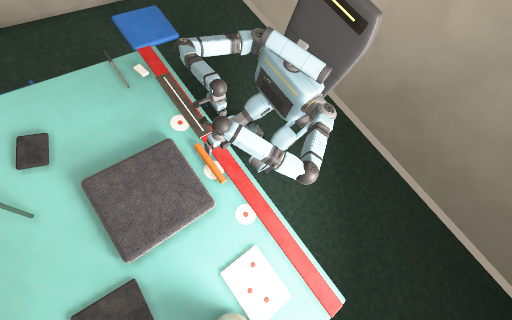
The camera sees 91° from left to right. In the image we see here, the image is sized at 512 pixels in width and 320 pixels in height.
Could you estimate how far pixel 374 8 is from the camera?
102.5cm

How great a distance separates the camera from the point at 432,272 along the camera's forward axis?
7.485 feet

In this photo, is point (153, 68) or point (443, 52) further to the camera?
point (443, 52)

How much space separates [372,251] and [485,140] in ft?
4.15

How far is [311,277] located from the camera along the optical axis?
1.26m

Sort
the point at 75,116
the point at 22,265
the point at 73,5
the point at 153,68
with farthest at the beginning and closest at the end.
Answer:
the point at 73,5 > the point at 153,68 > the point at 75,116 > the point at 22,265

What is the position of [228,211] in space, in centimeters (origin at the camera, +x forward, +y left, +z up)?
(131.9, 14.5, -27.1)

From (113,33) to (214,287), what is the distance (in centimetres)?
268.2

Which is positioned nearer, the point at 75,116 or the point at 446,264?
the point at 75,116

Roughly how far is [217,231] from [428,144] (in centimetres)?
217.3

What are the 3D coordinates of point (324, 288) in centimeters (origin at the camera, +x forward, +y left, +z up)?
(125.7, -34.3, -64.3)

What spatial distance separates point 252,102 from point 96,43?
1844 millimetres

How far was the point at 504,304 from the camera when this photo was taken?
2.31 meters

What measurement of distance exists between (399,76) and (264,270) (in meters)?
2.07

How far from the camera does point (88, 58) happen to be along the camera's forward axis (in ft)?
7.87

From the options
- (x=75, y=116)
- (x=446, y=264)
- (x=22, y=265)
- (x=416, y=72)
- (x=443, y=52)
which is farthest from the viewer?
(x=446, y=264)

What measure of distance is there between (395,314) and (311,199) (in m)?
1.13

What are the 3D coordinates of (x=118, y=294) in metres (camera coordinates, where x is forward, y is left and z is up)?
(1.056, 0.579, -0.566)

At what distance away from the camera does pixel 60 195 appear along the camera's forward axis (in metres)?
1.18

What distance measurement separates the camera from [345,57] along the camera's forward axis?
3.878ft

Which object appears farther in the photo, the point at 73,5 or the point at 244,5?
the point at 244,5

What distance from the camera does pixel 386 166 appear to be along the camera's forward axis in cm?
265.5

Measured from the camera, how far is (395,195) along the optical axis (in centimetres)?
253.1
